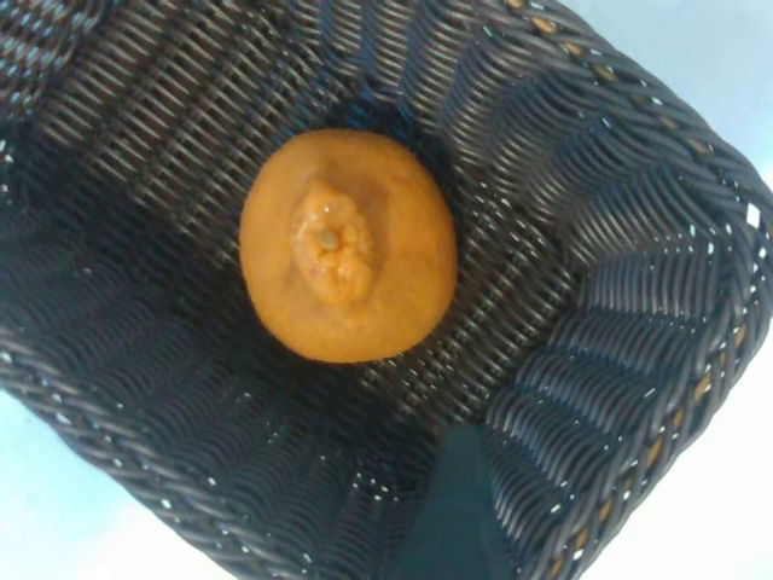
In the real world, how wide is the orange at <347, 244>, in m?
0.095m
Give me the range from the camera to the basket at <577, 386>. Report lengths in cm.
26.8cm
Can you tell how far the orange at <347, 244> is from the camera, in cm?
23.9cm
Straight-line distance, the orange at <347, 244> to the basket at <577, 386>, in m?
0.118m
